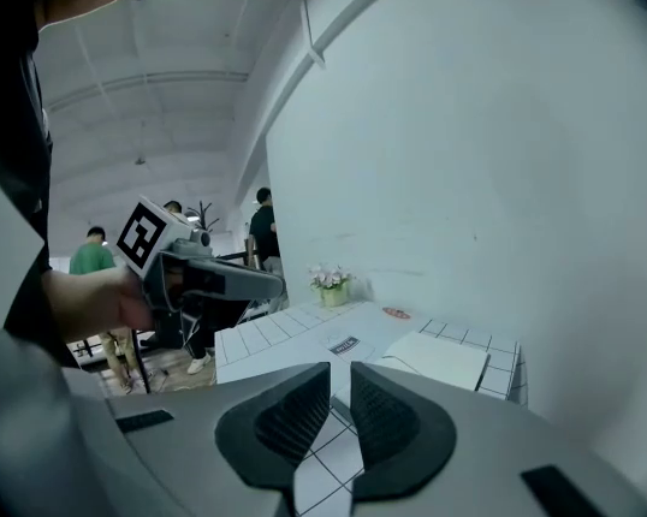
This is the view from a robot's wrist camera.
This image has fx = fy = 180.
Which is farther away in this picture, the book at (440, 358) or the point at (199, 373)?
point at (199, 373)

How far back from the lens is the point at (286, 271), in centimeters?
166.1

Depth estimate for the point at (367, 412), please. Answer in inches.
2.9

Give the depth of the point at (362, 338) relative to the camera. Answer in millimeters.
483

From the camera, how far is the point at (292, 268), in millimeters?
1520

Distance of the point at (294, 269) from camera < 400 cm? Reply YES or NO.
YES

